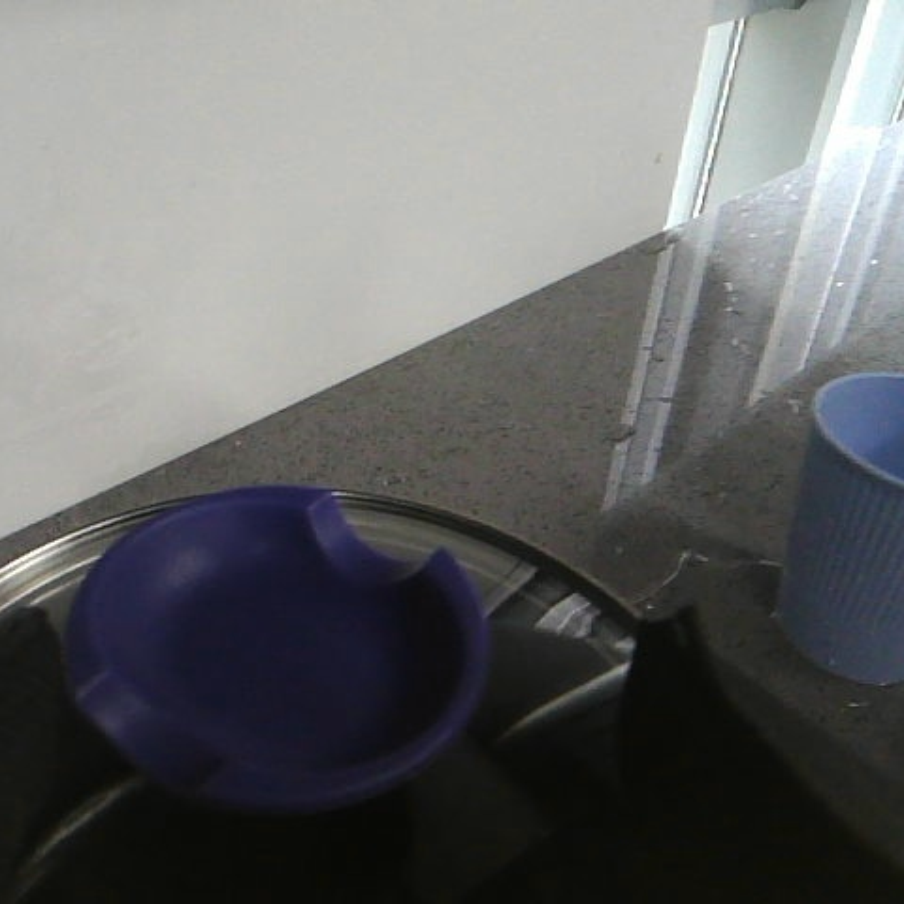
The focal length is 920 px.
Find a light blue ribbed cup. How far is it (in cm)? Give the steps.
Pixel: (863, 607)
Edges: (863, 373), (863, 682)
Span in the image = 682 - 373 = 309 px
Actual span ≈ 11.9 cm
Depth = focal length * actual span / span in the image = 920 * 11.9 / 309 = 35.4 cm
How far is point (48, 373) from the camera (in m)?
0.403
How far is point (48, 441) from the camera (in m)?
0.420
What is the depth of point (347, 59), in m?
0.432
